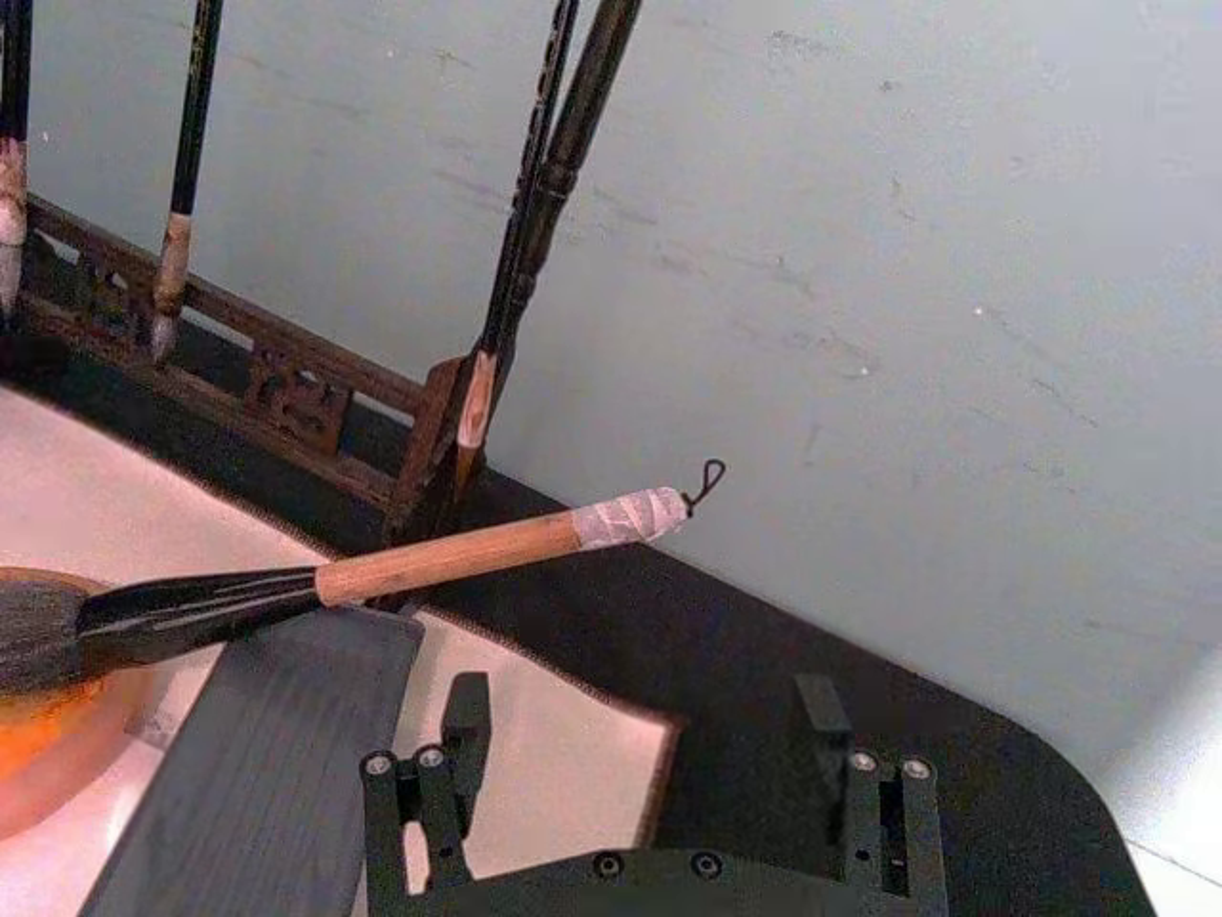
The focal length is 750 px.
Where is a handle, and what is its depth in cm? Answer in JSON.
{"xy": [646, 514], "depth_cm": 22.5}
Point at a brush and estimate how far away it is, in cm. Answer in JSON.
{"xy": [176, 247], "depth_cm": 29.7}
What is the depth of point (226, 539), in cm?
34.2
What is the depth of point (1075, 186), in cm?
35.1
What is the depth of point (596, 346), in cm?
44.6
